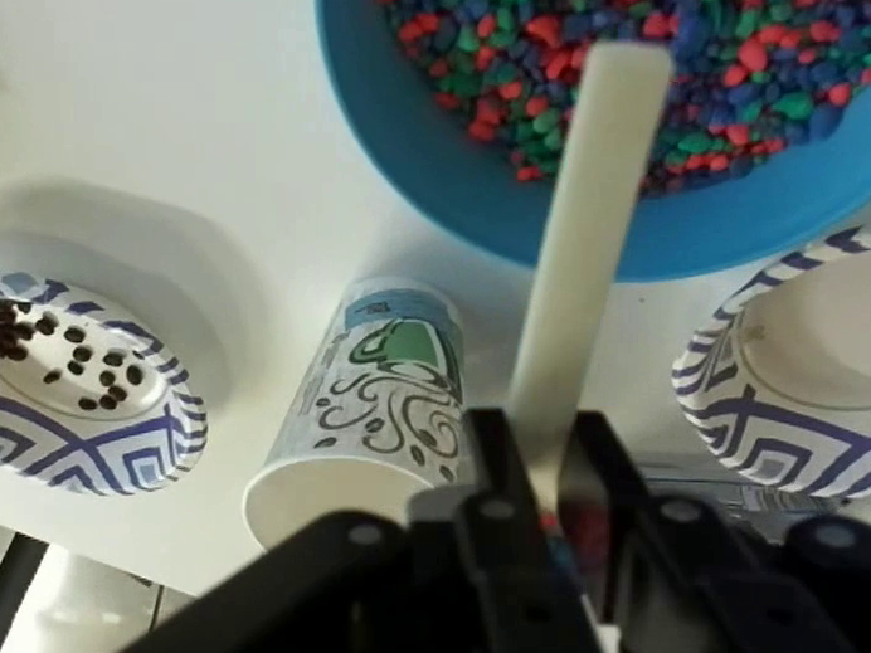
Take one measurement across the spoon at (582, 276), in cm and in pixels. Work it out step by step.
Physical size ≈ 1.2 cm
Edge pixels: (537, 264), (612, 284)
Size in pixels = √((612 - 537)² + (284 - 264)²) = 78 px
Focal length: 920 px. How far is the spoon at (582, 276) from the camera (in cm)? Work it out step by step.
Distance = focal length × physical size / size in pixels = 920 × 1.2 / 78 = 14.2 cm
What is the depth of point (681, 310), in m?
0.388
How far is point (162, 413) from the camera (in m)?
0.484
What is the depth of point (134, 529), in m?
0.588
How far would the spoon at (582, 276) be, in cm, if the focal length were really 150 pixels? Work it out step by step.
Distance = focal length × physical size / size in pixels = 150 × 1.2 / 78 = 2.3 cm
